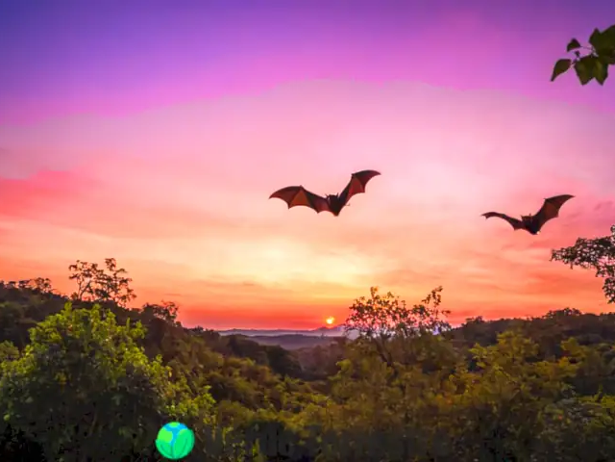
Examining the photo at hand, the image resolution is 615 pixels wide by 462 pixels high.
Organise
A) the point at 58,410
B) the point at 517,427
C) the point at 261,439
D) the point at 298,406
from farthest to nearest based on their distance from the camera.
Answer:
1. the point at 298,406
2. the point at 261,439
3. the point at 517,427
4. the point at 58,410

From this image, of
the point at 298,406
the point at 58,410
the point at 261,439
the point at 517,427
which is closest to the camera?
the point at 58,410

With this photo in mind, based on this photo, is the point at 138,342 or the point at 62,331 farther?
the point at 138,342

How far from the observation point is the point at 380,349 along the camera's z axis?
15.7 meters

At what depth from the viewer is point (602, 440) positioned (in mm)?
13311

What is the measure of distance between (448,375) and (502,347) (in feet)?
5.79

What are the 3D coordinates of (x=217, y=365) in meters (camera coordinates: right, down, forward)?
(-5.84, 8.70, 34.29)

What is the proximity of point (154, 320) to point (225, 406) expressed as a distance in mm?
10778

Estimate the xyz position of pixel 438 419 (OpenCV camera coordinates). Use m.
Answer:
(3.63, 5.21, 14.69)

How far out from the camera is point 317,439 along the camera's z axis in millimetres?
16176

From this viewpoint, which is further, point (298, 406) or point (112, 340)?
point (298, 406)

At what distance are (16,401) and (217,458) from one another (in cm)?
441

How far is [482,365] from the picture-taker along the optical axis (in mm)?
15070

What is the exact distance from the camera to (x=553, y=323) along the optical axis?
40.2 metres

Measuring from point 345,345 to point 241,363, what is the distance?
2155 centimetres

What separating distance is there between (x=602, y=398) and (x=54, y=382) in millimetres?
14351

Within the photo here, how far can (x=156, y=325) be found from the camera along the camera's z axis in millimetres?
33164

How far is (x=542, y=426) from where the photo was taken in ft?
45.1

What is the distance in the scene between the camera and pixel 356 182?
13.3 metres

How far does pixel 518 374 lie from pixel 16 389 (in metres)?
12.5

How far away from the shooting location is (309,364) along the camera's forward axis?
44.1 metres

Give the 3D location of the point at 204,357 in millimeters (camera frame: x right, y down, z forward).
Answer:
(-6736, 8235, 34409)

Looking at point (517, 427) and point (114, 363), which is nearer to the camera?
point (114, 363)
